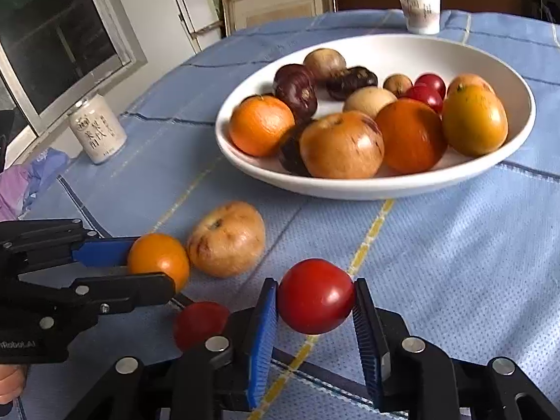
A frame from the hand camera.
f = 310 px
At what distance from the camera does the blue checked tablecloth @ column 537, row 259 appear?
13.1cm
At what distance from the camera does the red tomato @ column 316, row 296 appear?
10.6cm
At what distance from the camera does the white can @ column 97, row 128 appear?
31.3cm
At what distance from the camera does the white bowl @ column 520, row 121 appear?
16.3cm
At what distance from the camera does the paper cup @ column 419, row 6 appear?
35.7cm
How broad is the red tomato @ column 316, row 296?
2.9cm
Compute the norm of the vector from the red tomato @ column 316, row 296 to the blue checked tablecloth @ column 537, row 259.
12.2cm
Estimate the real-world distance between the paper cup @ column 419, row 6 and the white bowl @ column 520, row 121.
31.1cm
